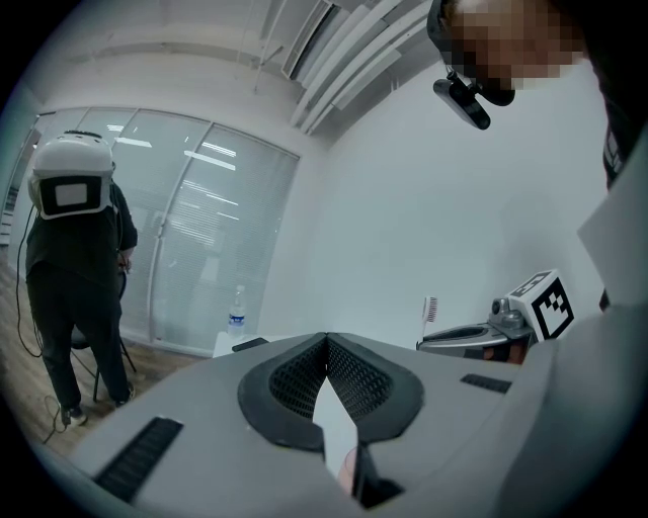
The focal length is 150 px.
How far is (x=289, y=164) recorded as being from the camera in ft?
5.025

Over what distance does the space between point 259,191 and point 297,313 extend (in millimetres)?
1262

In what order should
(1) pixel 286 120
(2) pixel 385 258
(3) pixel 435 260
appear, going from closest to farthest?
1. (3) pixel 435 260
2. (2) pixel 385 258
3. (1) pixel 286 120

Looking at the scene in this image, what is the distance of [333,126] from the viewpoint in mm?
1776

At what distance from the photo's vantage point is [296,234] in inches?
61.87

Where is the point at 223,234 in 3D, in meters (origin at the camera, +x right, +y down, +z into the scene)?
(-0.943, -0.232, 1.257)

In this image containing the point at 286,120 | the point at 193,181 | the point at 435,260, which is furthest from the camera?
the point at 286,120

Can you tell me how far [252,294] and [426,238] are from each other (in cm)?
147.9

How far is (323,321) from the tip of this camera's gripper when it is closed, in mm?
951

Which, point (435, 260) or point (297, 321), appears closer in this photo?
point (435, 260)

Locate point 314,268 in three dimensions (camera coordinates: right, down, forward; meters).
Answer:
(-0.090, 0.081, 1.286)

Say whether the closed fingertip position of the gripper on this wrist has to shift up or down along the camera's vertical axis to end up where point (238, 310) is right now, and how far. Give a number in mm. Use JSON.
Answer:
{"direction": "down", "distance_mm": 148}

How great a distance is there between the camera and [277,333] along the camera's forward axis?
1.484 meters

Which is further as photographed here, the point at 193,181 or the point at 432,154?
the point at 193,181

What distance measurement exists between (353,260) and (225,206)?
4.168ft

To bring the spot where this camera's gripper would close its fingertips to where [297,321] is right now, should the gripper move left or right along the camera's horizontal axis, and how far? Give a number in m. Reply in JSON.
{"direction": "left", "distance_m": 0.270}

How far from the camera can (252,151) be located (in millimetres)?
1325

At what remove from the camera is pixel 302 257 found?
5.226 feet

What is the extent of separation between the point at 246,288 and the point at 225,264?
0.307 m

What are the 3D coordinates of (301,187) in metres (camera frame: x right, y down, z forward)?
(-0.263, -0.792, 1.588)

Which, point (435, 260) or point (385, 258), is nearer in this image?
point (435, 260)

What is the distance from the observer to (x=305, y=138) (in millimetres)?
1582

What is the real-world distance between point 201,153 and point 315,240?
145.1cm

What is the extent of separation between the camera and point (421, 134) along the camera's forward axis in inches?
23.44

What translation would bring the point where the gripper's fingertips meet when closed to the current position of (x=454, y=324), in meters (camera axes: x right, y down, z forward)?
(0.404, 0.156, 0.271)

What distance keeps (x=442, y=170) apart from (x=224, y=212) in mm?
1626

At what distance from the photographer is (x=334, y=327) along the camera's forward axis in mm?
875
